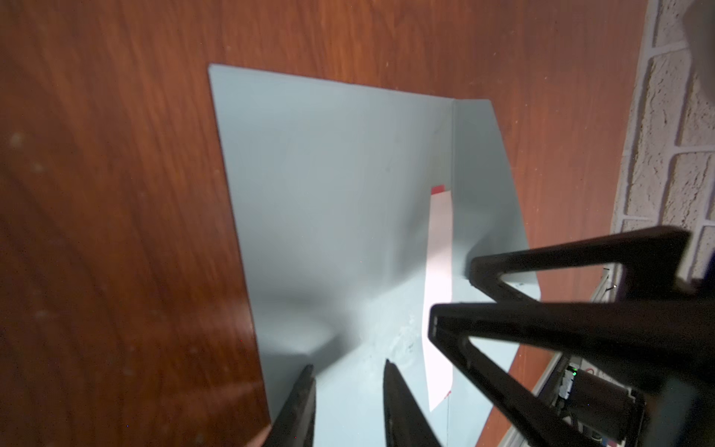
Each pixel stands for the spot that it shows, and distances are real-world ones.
* **distance between point x=164, y=181 and point x=312, y=124:** 45 mm
* **distance between point x=537, y=187 and point x=354, y=168:** 200 mm
* **distance between point x=538, y=411 and point x=481, y=381:** 17 mm
* **camera-to-point x=312, y=124 distance:** 84 mm
